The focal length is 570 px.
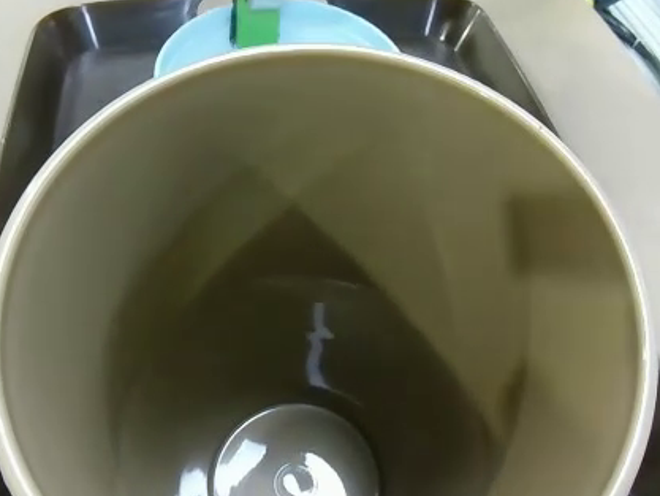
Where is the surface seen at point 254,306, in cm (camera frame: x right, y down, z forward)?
(-2.1, 1.6, 15.9)

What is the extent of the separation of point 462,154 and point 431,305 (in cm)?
4.4

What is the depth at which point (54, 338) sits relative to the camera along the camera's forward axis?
3.92 inches

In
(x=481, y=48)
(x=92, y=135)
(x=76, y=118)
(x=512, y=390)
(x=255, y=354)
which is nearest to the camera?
(x=92, y=135)

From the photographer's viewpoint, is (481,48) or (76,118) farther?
(481,48)

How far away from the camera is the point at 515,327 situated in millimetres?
123

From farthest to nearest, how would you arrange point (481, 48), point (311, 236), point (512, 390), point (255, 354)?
point (481, 48)
point (255, 354)
point (311, 236)
point (512, 390)

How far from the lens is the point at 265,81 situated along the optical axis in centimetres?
11.3

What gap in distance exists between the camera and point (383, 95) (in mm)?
116

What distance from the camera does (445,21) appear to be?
1.189 ft

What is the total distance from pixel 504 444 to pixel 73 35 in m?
0.326

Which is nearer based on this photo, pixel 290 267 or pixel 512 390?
pixel 512 390

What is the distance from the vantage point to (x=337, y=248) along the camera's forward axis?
148 mm

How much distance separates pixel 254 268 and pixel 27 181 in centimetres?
16.9

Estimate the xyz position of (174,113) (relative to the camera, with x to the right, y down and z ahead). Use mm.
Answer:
(-31, -27, 109)

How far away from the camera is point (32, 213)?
3.53 inches

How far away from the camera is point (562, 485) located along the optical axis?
0.091 meters

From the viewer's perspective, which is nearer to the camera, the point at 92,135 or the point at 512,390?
the point at 92,135

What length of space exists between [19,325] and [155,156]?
1.75 inches

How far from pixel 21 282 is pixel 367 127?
77 millimetres

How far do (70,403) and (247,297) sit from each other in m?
0.063

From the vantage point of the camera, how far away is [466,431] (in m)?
0.142

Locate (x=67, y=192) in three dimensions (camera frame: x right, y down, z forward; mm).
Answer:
(-48, -10, 97)
